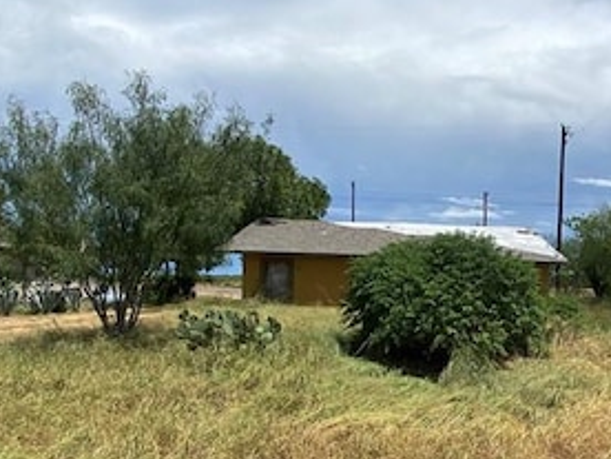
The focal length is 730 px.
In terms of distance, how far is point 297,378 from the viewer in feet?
29.1

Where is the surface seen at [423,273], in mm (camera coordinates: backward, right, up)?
(-12591, 2070, -782)

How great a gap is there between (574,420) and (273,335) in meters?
6.68

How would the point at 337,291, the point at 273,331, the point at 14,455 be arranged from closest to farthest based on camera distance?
1. the point at 14,455
2. the point at 273,331
3. the point at 337,291

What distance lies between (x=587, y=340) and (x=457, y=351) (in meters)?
5.53

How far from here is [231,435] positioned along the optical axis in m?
5.87

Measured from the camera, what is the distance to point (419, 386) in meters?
9.22

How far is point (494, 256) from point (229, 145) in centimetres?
555

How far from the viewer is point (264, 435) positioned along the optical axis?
5.89 meters

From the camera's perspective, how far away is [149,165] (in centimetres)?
1392

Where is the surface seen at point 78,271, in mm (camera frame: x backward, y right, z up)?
(-13895, -3887, -806)

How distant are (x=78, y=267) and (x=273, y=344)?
13.3 feet

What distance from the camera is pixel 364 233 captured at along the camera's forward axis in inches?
1274

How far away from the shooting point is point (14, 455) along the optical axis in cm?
513

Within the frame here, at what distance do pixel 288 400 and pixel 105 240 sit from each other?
300 inches

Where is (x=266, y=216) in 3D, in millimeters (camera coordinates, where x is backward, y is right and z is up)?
(-40677, -1881, 593)

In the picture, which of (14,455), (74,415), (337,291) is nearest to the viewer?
(14,455)

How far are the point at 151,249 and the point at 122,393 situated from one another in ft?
22.4

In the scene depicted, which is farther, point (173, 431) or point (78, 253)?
point (78, 253)

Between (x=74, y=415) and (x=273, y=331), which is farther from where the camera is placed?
(x=273, y=331)

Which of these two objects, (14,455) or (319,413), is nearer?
(14,455)

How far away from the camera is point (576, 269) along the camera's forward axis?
32.0 meters

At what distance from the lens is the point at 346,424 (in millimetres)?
6343
